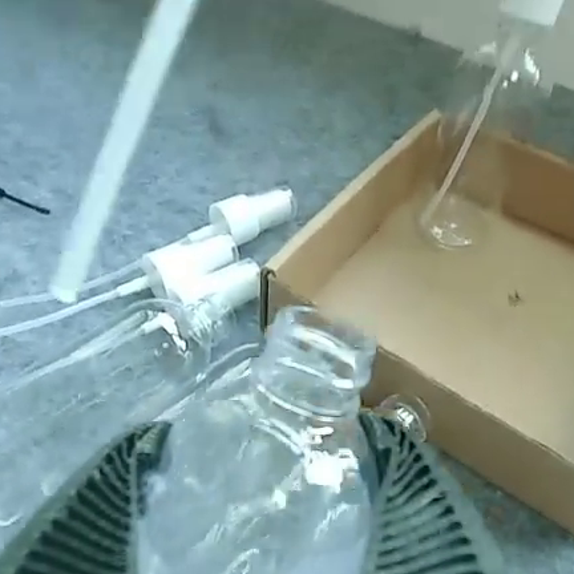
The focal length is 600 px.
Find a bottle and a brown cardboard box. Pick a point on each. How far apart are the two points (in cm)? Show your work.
Bottle: pixel (257, 524), depth ~ 10.8 cm
Brown cardboard box: pixel (542, 340), depth ~ 26.8 cm
Gap in the image plane ~ 12.3 cm
Depth gap = 26.8 - 10.8 = 16.0 cm
Straight-line distance = sqrt(gap in the image plane**2 + depth gap**2) = sqrt(12.3**2 + 16.0**2) = 20.2 cm
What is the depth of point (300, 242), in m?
0.242
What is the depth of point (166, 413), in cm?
23.8
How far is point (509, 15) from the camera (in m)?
0.231
